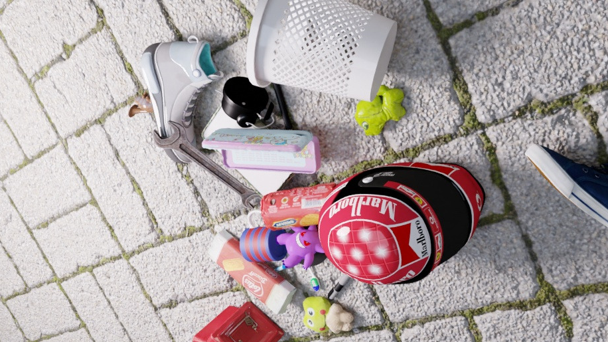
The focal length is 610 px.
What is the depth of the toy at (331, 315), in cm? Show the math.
Endpoints: (302, 318), (353, 318)
Physical size ≈ 11.1 cm
Size in the image = 353 - 302 = 51 px
Depth = focal length * physical size / size in the image = 610 * 11.1 / 51 = 132.8 cm
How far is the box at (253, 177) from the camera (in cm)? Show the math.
Endpoints: (208, 120), (279, 188)
Physical size ≈ 19.9 cm
Size in the image = sqrt((279 - 208)^2 + (188 - 120)^2) = 98 px
Depth = focal length * physical size / size in the image = 610 * 19.9 / 98 = 123.9 cm
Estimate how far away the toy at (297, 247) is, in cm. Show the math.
Endpoints: (277, 242), (320, 242)
Physical size ≈ 8.5 cm
Size in the image = 320 - 277 = 43 px
Depth = focal length * physical size / size in the image = 610 * 8.5 / 43 = 120.6 cm
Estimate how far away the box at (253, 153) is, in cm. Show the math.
Endpoints: (202, 147), (320, 152)
Physical size ≈ 22.3 cm
Size in the image = sqrt((320 - 202)^2 + (152 - 147)^2) = 118 px
Depth = focal length * physical size / size in the image = 610 * 22.3 / 118 = 115.3 cm
